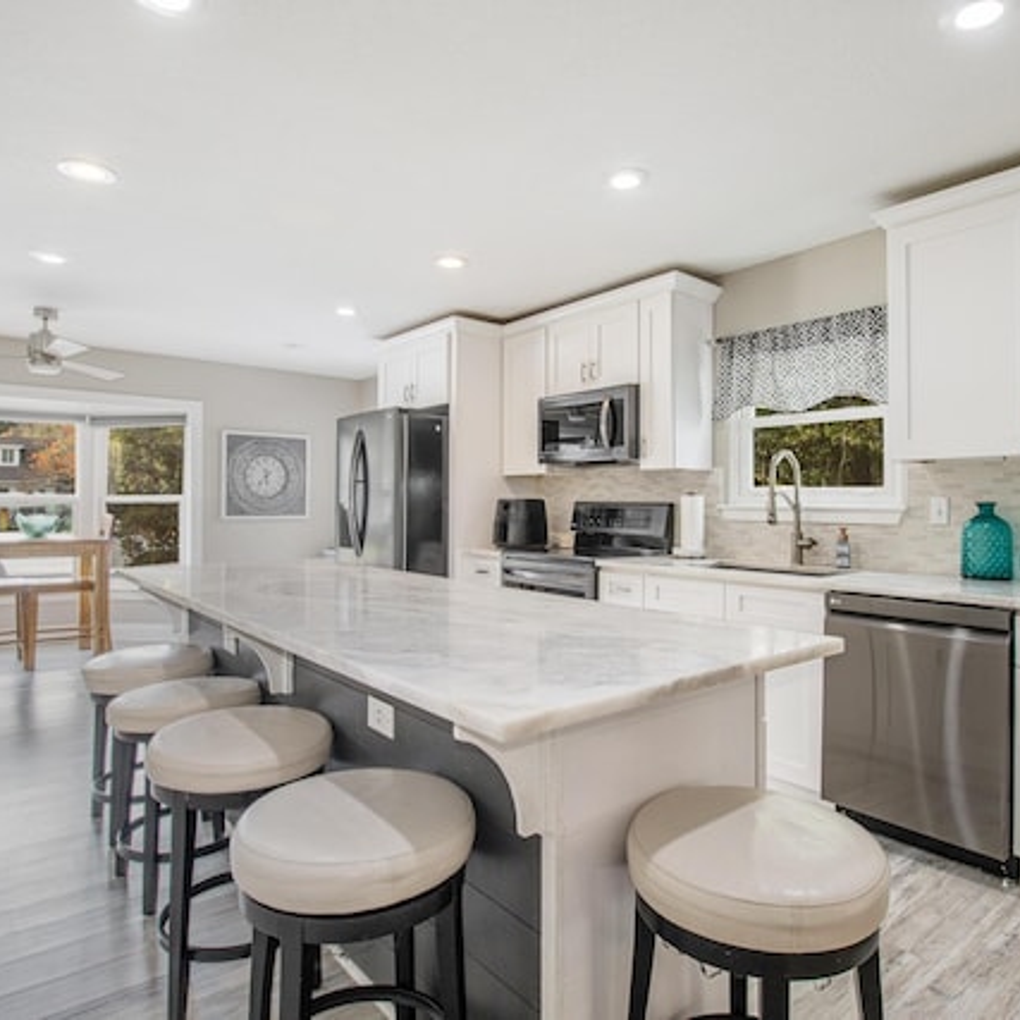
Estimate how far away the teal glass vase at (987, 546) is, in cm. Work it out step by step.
Opposite edges: (987, 501), (987, 580)
True span ≈ 30.3 cm
Apparent span = 580 - 501 = 79 px
Focal length ≈ 720 px
Depth = focal length · true span / apparent span = 720 · 30.3 / 79 = 276.2 cm
